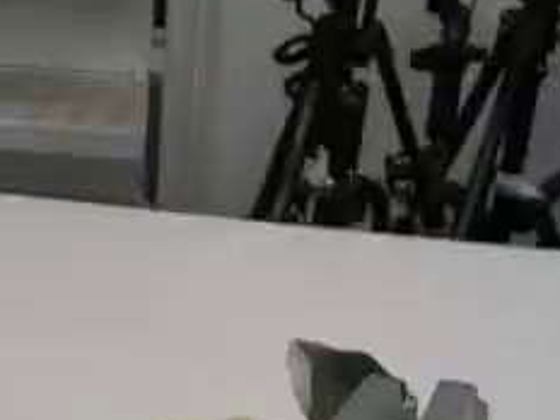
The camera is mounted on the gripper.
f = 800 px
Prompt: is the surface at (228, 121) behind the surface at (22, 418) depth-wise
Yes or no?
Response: Yes

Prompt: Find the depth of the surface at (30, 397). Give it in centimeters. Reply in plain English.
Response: It's about 35.3 centimeters away.

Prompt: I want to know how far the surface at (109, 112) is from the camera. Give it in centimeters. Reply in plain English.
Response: Looks like 116.6 centimeters.

